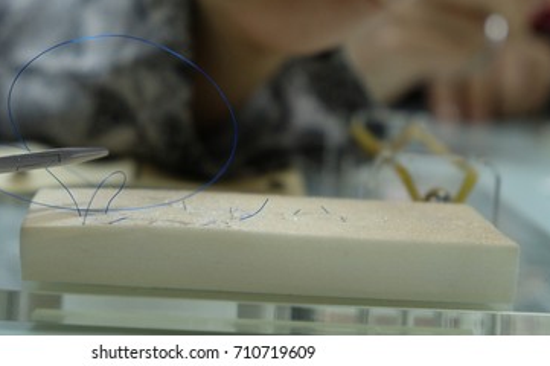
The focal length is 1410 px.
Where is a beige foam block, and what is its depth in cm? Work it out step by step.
Position in the image: (268, 244)
Opposite edges: (22, 235), (515, 258)
Span in pixels = sqrt((515 - 22)^2 + (258 - 235)^2) = 494 px
True span: about 12.5 cm
Depth = focal length * true span / span in pixels = 1410 * 12.5 / 494 = 35.7 cm
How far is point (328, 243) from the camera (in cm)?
35.6
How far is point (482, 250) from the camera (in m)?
0.358
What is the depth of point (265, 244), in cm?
35.6
